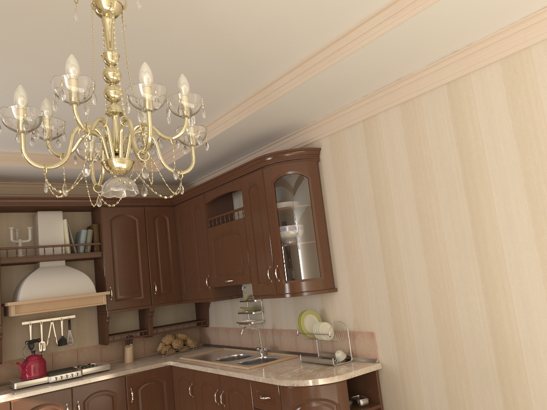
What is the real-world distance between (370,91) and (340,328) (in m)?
1.59

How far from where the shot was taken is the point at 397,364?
9.41 ft

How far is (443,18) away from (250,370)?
7.93 feet

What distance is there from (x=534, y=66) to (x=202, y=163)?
272 cm

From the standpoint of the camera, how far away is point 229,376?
10.8 feet

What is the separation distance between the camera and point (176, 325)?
452 centimetres

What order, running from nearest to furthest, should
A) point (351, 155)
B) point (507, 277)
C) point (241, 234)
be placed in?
point (507, 277)
point (351, 155)
point (241, 234)

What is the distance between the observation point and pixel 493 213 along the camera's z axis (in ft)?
7.84

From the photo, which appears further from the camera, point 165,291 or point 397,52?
point 165,291

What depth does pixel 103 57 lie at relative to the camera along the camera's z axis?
133cm

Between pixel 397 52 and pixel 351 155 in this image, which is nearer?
pixel 397 52

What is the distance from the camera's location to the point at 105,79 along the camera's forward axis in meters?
1.32

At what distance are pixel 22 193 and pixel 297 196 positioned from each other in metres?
2.49

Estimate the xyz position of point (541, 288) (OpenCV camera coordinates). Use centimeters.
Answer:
(125, 39, 220)

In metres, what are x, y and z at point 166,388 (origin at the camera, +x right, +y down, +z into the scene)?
(-0.89, 1.54, 3.97)

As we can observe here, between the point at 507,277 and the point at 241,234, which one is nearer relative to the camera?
the point at 507,277

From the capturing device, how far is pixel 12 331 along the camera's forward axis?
12.8 feet

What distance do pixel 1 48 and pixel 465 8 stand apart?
6.82 ft

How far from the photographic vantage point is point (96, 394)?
3.65 m

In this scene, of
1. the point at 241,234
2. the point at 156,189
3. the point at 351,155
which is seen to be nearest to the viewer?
the point at 351,155

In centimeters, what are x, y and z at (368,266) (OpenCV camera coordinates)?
(61, 39, 305)

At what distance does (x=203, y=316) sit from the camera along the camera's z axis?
15.6ft

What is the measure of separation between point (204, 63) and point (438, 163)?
1392 millimetres
